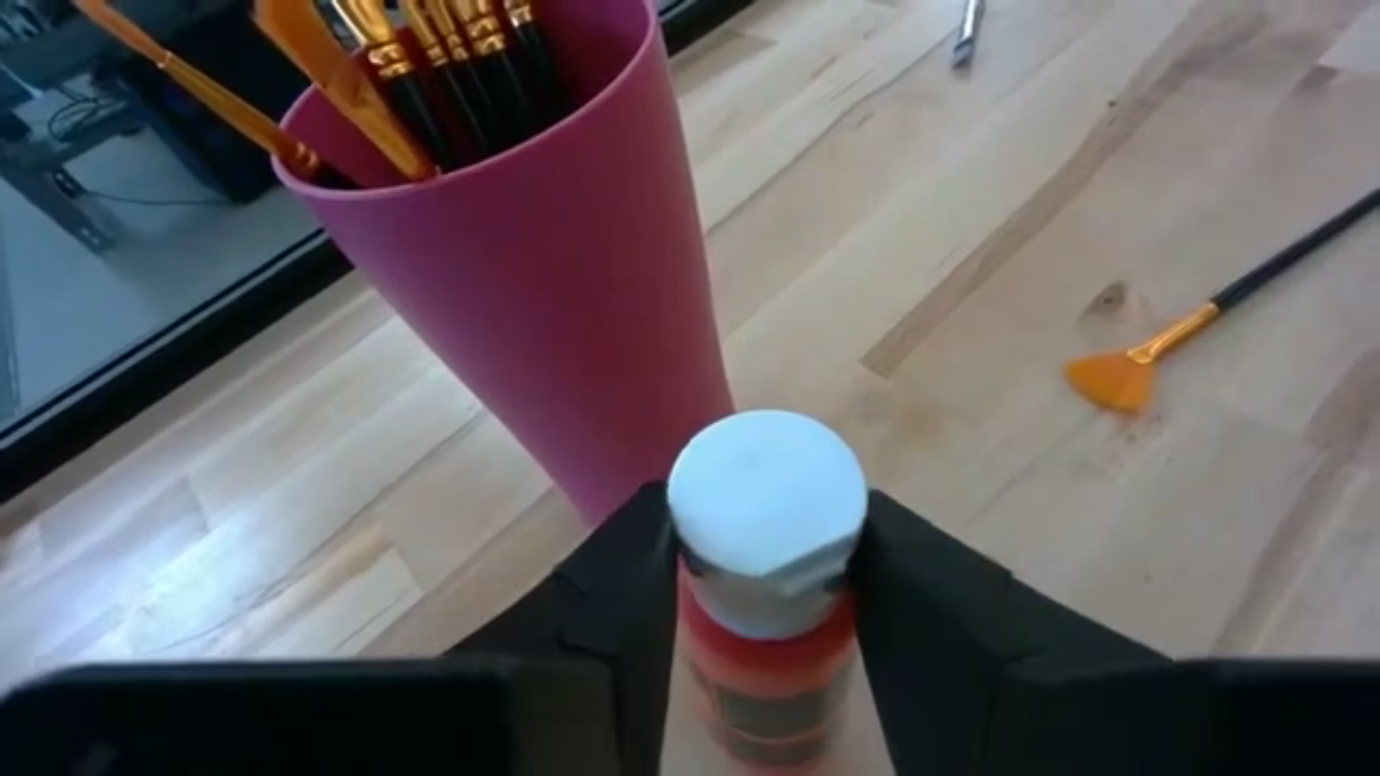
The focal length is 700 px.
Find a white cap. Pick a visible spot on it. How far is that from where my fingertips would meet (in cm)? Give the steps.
Where the fingertips would meet: pixel (760, 516), depth ≈ 11.0 cm
White cap: pixel (768, 483), depth ≈ 9.5 cm
Forward = object depth - fingertip depth = 9.5 - 11.0 = -1.5 cm
Right of the fingertips ≈ 0.0 cm
Down from the fingertips ≈ -0.7 cm
Straight-line distance = sqrt(forward^2 + right^2 + down^2) = sqrt((-1.5)^2 + 0.0^2 + (-0.7)^2) = 1.7 cm
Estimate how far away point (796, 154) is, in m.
0.310
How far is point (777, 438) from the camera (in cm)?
10.0
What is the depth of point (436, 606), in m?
0.209
